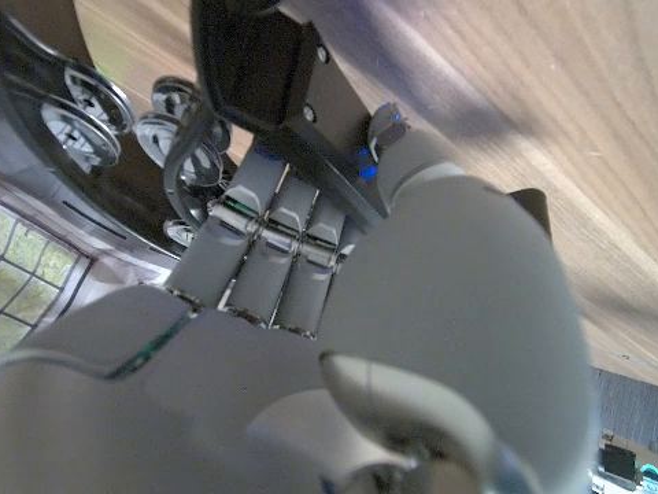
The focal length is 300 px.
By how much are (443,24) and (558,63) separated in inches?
1.96

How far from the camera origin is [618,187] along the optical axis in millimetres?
182

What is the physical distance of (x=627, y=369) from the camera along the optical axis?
0.63 m

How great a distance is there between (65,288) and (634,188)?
77.6cm

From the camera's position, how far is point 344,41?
16.4 centimetres

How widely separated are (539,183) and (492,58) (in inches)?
3.95

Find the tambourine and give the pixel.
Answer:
(80,124)

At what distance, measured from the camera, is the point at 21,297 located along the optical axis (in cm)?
52.0

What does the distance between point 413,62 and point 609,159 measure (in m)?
0.11

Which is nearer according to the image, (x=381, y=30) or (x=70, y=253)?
(x=381, y=30)

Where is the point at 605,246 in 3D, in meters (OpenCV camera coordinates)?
(0.214, 0.000, 0.244)

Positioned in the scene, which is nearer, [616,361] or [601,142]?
[601,142]

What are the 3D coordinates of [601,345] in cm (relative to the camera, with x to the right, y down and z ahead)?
(46.2, 15.5, 53.1)

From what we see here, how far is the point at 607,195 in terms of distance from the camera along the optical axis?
0.19m

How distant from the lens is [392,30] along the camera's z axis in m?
0.15

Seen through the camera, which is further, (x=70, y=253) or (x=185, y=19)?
(x=70, y=253)

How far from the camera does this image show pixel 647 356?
0.48 m

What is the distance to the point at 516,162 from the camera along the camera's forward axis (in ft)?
0.65
